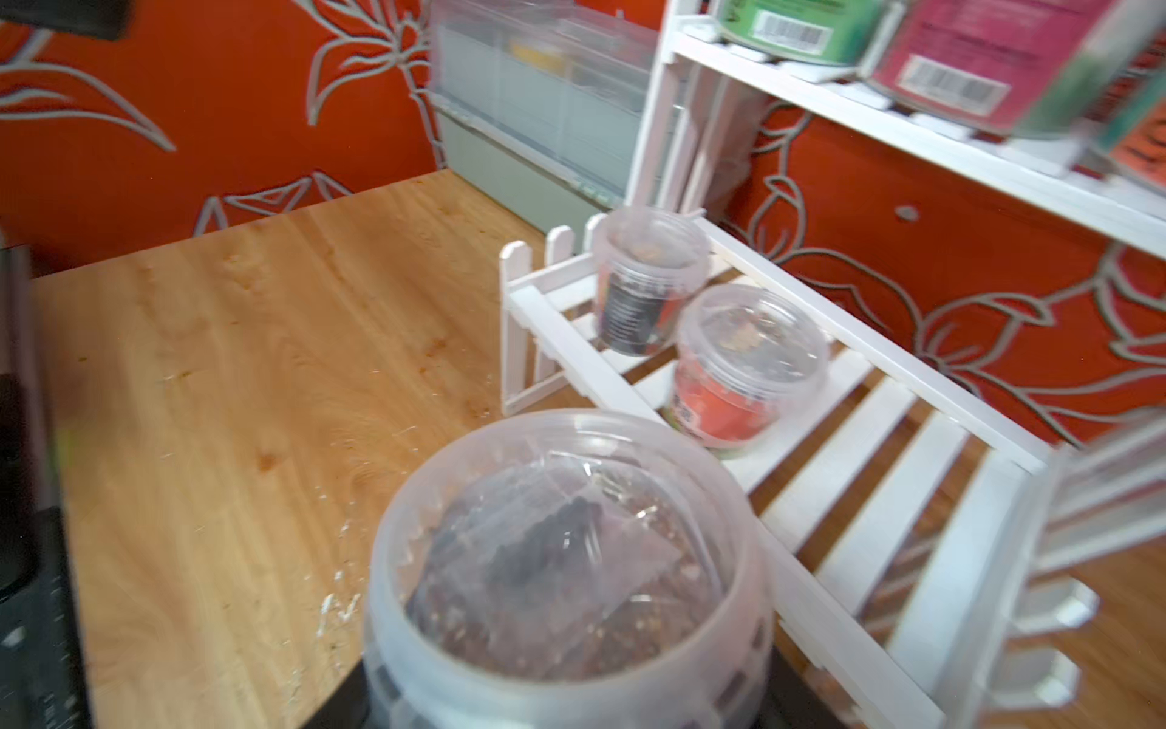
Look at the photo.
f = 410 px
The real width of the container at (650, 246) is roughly 0.059 m.
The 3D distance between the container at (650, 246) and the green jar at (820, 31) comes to 0.119 m.
